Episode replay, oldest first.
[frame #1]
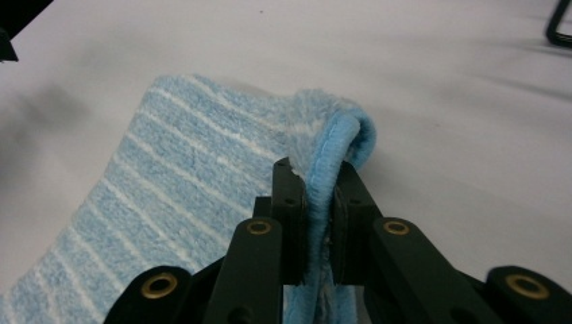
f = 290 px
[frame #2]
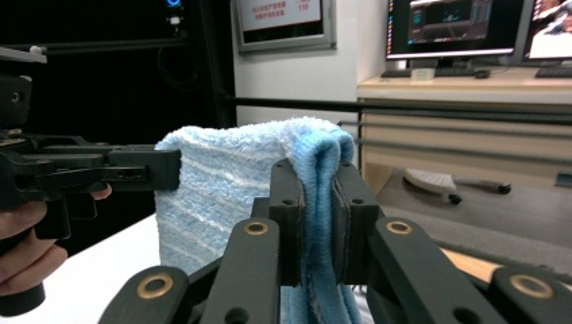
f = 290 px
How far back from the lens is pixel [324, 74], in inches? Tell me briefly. Somewhere near 59.7 inches.
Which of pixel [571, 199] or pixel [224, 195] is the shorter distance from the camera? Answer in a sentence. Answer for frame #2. The closer one is pixel [224, 195].
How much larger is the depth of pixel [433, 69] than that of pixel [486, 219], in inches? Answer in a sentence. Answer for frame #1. Pixel [433, 69] is farther by 1.4 inches.
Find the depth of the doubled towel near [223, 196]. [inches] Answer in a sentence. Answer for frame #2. I'd estimate 6.0 inches.
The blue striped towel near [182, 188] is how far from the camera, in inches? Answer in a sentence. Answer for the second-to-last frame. The blue striped towel near [182, 188] sits about 5.0 inches away.
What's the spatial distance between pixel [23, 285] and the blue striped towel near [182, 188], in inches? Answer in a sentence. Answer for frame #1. They're about 4.0 inches apart.
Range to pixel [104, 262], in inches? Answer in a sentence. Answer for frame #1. The camera is 5.2 inches from pixel [104, 262].
